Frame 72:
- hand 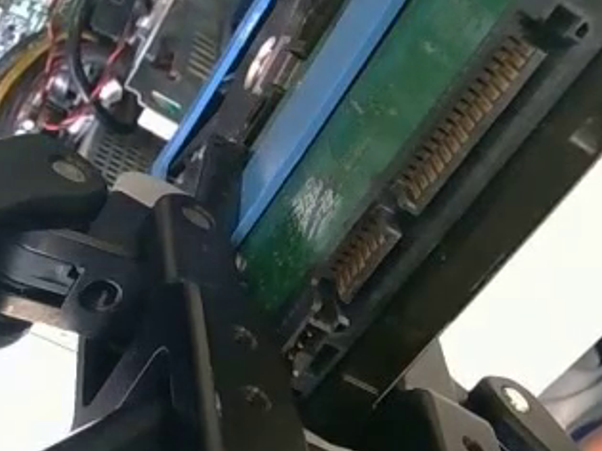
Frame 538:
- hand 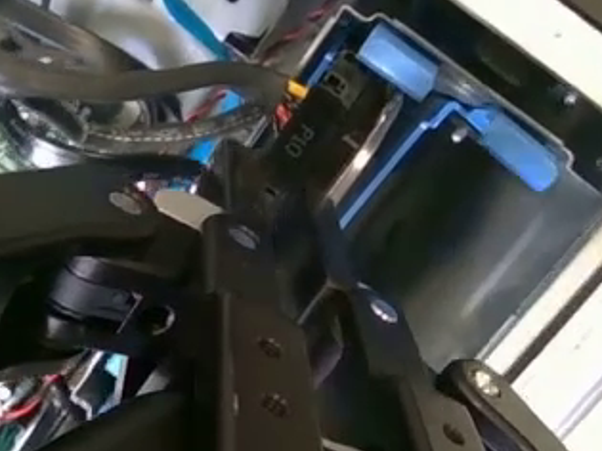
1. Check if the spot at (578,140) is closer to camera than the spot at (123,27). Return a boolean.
True
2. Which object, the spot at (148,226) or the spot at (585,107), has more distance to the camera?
The spot at (585,107)
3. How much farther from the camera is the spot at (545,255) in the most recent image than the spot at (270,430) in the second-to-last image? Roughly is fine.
93 millimetres
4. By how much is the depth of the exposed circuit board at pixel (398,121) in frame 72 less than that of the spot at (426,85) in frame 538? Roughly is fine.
53 millimetres
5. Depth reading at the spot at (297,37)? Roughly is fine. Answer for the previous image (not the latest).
158 millimetres
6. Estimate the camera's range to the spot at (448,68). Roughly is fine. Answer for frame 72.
100 millimetres
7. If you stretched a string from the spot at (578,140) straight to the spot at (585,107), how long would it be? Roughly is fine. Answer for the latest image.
7 millimetres
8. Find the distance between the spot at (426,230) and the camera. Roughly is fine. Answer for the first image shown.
100 millimetres
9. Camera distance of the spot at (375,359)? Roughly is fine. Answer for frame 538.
110 millimetres
